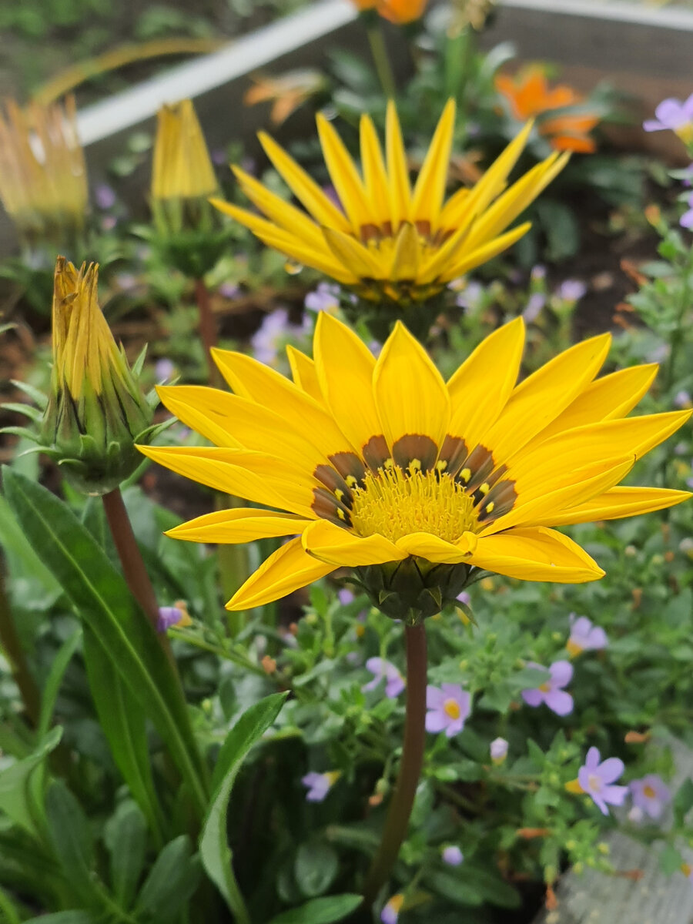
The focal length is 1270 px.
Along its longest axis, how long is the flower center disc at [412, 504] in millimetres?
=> 20
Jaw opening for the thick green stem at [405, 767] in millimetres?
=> 3
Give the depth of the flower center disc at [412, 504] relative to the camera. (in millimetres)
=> 211
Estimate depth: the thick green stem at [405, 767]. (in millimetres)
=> 218
